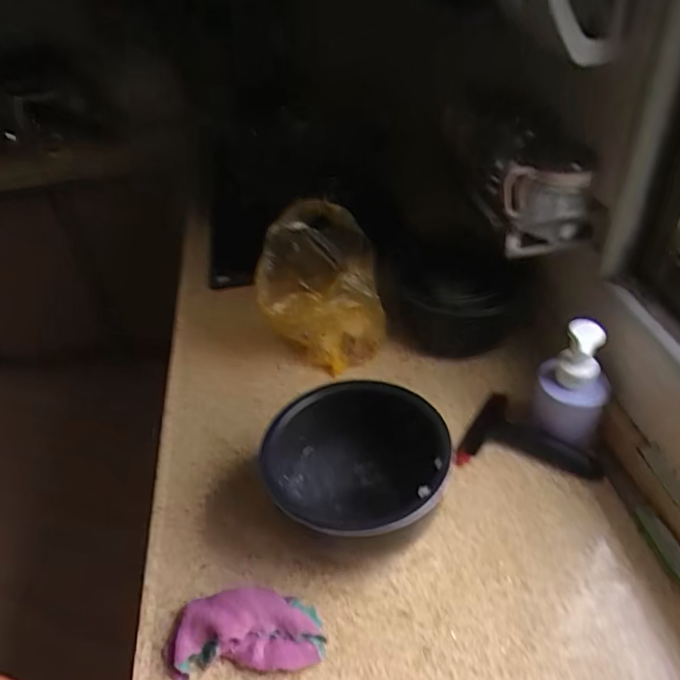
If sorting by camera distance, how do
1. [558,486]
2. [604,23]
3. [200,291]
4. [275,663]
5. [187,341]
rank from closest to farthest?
1. [275,663]
2. [604,23]
3. [558,486]
4. [187,341]
5. [200,291]

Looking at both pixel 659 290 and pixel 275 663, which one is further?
pixel 659 290

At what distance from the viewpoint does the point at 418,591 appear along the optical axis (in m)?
0.614

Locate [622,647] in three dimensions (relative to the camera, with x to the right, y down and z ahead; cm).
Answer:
(27.2, 29.6, 55.2)

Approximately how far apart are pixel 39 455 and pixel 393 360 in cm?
168.8

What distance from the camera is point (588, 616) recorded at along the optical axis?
579mm

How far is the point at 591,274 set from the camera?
751 millimetres

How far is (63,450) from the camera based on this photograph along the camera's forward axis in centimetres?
204.0

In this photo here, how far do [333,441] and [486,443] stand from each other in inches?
7.91

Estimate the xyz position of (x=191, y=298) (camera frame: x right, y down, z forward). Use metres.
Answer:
(-0.275, -0.076, 1.066)

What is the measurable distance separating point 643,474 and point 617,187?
1.090 feet

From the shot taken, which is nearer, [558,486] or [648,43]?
[648,43]

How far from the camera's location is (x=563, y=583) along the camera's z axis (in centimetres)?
60.6

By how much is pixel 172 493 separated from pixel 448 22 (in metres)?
0.701

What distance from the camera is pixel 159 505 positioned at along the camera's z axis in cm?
73.5

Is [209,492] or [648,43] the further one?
[209,492]

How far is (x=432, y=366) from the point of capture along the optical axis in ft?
2.932

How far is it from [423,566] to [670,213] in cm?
47.0

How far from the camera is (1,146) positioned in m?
1.723

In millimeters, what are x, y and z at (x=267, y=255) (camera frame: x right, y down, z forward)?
(-116, -136, 927)

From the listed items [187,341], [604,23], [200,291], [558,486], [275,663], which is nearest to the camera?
[275,663]

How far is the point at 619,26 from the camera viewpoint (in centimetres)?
61.3

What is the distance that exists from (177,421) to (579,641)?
1.860 feet
